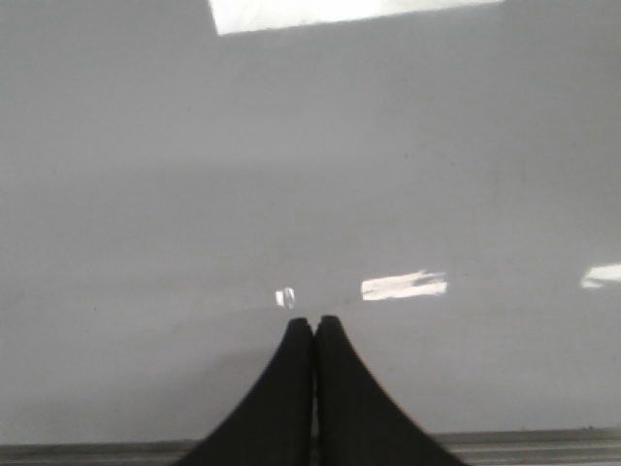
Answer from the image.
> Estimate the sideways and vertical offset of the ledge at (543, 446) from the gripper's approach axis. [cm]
To center the ledge at (543, 446) on the tool axis, the gripper moves 7.6cm to the right and 5.4cm down.
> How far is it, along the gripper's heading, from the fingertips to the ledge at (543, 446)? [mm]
23mm along the approach axis.
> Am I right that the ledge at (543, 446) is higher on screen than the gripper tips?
No.
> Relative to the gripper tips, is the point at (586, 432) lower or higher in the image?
In the image, the point at (586, 432) appears lower than the gripper tips.
